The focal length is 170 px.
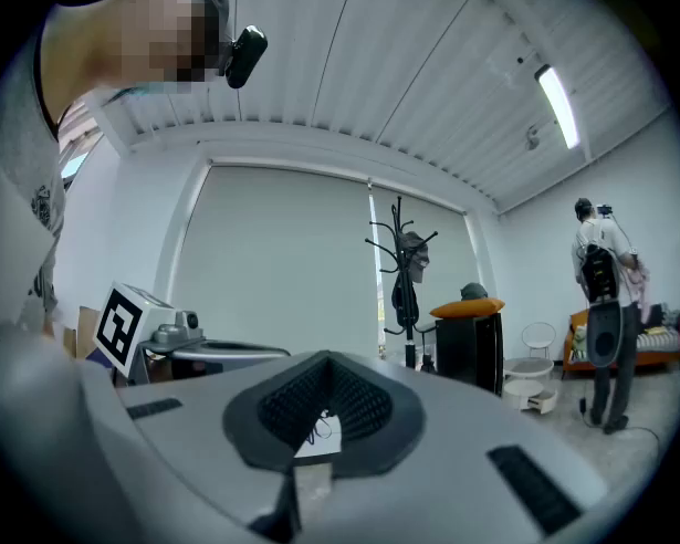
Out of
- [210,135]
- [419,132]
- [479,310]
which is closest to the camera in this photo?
[479,310]

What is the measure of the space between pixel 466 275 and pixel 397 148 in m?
1.81

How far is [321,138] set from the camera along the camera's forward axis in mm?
1400

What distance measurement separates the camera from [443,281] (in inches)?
69.58

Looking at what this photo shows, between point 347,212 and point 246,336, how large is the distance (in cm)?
138.9

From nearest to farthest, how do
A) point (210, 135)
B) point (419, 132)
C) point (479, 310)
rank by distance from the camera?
point (479, 310)
point (210, 135)
point (419, 132)

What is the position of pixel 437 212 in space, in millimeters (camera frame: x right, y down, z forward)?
(1333, -807, 2043)

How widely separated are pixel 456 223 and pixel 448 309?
5.292 feet

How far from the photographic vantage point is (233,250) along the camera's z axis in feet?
3.85

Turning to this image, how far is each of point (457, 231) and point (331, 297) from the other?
207.0 centimetres

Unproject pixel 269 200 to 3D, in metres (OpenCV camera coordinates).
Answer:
(-0.630, -0.640, 1.360)

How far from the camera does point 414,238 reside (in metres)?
0.83

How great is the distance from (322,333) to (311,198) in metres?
1.21

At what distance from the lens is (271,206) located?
1355 mm

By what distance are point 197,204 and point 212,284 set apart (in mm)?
775

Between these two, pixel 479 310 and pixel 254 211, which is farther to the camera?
pixel 254 211

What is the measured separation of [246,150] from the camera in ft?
4.15

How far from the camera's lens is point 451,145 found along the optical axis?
146.8 centimetres

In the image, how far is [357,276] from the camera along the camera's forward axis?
1.45 metres

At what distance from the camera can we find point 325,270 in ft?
4.51

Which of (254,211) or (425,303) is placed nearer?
(254,211)

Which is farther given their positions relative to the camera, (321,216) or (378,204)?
(378,204)

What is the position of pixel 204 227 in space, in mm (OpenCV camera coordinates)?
(-1126, -374, 1130)
